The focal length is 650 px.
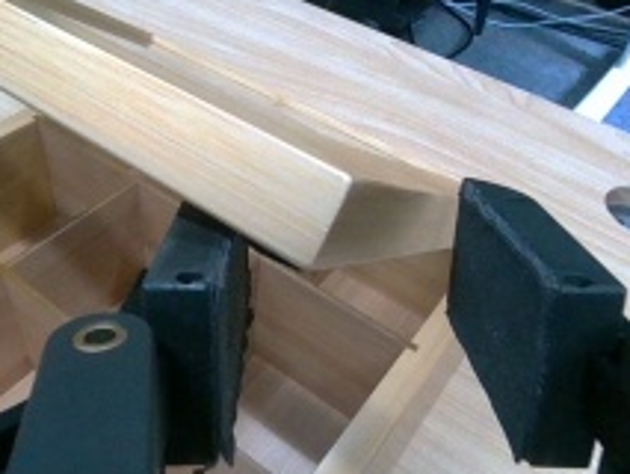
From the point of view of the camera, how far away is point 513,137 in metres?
0.46

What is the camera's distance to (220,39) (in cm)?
52.0

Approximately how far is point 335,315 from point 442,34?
1.77 metres

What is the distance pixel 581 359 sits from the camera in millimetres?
75

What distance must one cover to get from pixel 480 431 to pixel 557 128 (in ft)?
0.88

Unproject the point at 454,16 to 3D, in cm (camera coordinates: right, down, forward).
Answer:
(42.1, -67.2, 193.9)

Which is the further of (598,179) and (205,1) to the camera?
(205,1)

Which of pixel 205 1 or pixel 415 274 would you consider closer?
pixel 415 274

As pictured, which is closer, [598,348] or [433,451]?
[598,348]

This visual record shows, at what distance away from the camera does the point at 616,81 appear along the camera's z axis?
1.68 meters

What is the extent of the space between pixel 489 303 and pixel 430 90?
17.05 inches

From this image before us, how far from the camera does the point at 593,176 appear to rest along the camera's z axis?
0.44 metres

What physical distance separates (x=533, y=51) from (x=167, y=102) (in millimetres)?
1946

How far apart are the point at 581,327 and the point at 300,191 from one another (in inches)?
1.38

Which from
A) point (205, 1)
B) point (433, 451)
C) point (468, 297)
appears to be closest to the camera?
point (468, 297)

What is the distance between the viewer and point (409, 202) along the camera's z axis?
9.6 cm

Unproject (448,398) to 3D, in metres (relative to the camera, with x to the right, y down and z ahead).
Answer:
(0.061, 0.074, 0.306)

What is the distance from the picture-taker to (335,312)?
0.25 meters

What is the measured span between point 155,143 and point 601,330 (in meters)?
0.06

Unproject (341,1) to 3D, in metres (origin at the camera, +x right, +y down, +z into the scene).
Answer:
(0.070, -0.632, 1.697)

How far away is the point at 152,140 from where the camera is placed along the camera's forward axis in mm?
83

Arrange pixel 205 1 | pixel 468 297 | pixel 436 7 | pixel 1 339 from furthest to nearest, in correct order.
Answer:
pixel 436 7 → pixel 205 1 → pixel 1 339 → pixel 468 297

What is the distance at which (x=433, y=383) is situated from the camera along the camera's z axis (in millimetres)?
286
